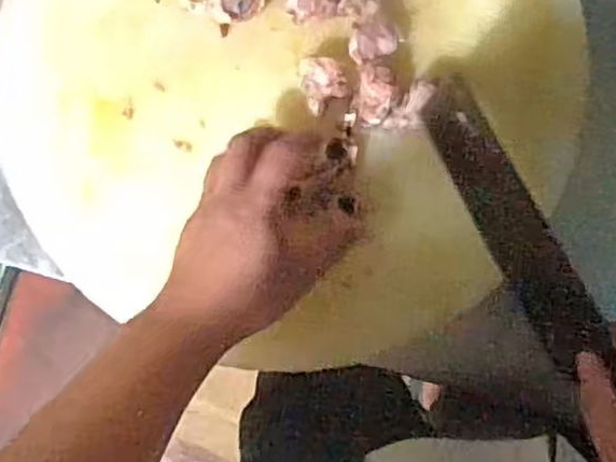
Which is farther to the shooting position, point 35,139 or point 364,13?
point 35,139

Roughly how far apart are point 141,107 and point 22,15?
0.374 feet

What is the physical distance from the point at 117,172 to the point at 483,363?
0.324 m

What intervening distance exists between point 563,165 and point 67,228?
1.279 feet

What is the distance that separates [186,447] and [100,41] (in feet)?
3.610

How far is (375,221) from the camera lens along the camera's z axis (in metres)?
0.524

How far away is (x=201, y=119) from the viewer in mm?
555

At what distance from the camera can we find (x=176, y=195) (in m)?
0.557

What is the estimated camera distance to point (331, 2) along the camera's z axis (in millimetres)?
505

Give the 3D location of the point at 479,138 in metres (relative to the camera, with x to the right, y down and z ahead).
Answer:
(0.134, -0.072, 0.503)

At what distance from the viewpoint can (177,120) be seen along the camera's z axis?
0.558 m

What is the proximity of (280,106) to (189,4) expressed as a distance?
10.9 centimetres

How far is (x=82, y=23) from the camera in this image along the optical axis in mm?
555

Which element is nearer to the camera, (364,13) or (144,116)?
(364,13)

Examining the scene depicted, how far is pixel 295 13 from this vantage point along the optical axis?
51.1 centimetres

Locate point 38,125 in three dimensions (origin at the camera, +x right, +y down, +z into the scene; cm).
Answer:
(-20.5, -8.6, 56.3)

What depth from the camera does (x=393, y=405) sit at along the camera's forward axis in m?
0.539

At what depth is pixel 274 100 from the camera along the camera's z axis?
54.6cm

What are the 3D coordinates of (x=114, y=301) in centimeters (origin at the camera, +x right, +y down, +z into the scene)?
(-14.2, 5.0, 55.3)

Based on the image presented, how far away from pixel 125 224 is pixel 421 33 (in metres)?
0.277

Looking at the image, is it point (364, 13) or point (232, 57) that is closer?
point (364, 13)
